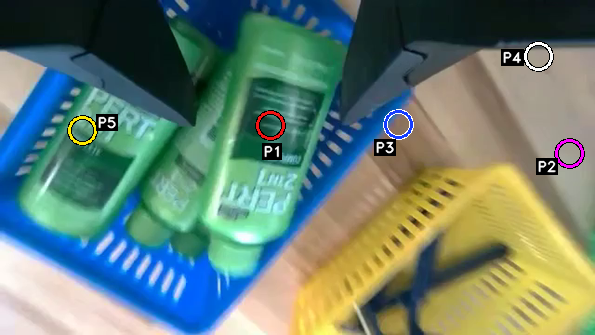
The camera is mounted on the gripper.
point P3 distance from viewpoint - 18.1 cm
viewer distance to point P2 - 20.0 cm
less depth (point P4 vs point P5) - Point P5
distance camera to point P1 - 10.9 cm
